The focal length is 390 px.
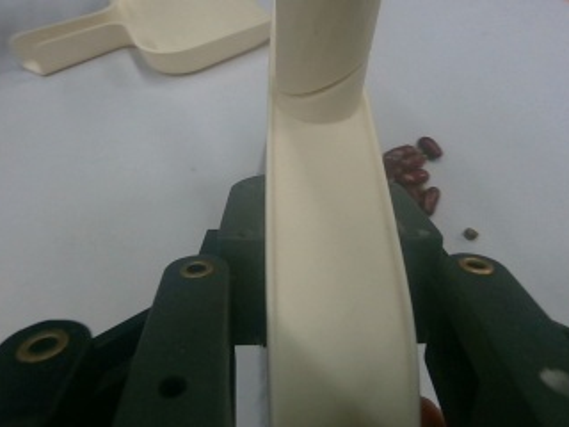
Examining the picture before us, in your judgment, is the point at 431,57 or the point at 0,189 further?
the point at 431,57

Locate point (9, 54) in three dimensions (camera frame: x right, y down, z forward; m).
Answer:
(-0.225, -0.130, 0.314)

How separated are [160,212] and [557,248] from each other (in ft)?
0.593

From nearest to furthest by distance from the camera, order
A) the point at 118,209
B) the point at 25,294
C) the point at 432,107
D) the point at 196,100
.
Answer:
the point at 25,294 → the point at 118,209 → the point at 432,107 → the point at 196,100

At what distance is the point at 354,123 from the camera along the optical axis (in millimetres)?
93

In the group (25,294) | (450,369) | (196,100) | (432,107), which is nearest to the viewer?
(450,369)

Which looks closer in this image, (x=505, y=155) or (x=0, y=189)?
(x=505, y=155)

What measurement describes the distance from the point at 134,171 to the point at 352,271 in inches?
6.90

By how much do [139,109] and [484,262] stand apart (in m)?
0.233

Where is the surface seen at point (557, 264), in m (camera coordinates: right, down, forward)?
(0.111, 0.021, 0.156)

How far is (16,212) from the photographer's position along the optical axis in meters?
0.207

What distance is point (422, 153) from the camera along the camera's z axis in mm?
200

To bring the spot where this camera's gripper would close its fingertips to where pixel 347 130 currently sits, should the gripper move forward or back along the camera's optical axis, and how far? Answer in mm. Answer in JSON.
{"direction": "back", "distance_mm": 21}

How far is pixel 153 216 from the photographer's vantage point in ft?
0.637

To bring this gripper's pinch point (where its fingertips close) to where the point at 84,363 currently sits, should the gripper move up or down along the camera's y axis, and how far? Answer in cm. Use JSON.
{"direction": "down", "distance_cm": 1.6}

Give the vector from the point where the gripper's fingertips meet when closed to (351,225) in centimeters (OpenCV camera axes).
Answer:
(0.4, -0.4, -3.3)

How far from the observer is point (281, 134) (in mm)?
92

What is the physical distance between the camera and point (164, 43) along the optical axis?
0.293m

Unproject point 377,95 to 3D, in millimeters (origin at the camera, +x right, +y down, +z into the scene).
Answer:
(56, -71, 233)

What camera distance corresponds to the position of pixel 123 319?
162 mm

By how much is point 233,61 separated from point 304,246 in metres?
0.230

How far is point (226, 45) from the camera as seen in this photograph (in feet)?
0.861

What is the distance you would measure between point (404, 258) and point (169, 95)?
221 millimetres

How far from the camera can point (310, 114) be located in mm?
92

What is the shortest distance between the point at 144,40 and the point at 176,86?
0.231 feet

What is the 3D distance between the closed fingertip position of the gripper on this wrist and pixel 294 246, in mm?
36

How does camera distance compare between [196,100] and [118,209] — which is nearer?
[118,209]
